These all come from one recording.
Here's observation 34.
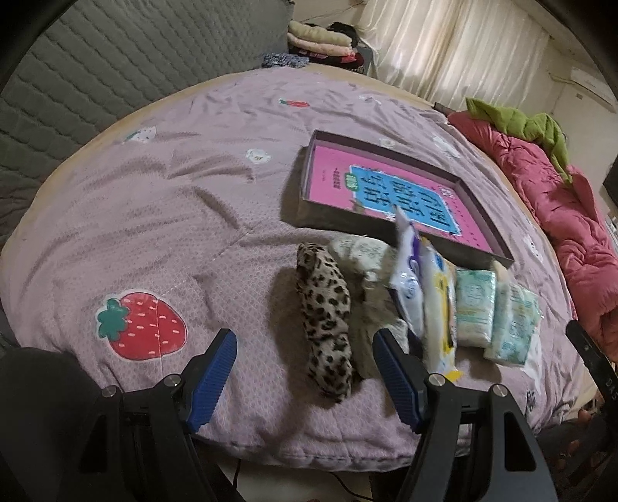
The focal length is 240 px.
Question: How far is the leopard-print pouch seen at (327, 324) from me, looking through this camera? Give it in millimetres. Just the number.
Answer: 135

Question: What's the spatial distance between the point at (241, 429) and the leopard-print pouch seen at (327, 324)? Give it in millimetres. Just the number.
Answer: 93

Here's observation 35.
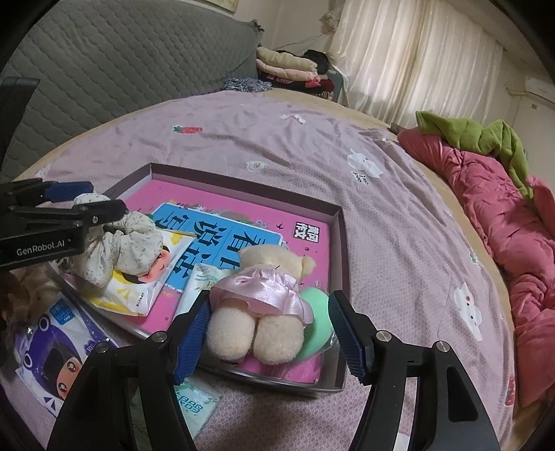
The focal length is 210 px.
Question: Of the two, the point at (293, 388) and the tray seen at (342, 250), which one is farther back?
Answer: tray seen at (342, 250)

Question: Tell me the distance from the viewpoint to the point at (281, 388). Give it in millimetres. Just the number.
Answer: 114

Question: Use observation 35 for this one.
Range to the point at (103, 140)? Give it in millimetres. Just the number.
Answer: 353

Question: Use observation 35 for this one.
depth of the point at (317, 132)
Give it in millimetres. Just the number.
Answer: 558

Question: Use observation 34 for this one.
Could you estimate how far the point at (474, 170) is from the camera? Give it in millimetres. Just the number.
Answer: 491

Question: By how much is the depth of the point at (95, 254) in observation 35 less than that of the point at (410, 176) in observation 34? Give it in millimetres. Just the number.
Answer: 243

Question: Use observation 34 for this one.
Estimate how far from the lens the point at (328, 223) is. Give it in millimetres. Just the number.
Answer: 222

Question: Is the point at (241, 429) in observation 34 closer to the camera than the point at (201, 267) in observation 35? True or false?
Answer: true

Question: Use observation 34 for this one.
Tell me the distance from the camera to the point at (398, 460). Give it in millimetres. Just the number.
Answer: 145

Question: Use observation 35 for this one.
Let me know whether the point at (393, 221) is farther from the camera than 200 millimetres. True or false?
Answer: true

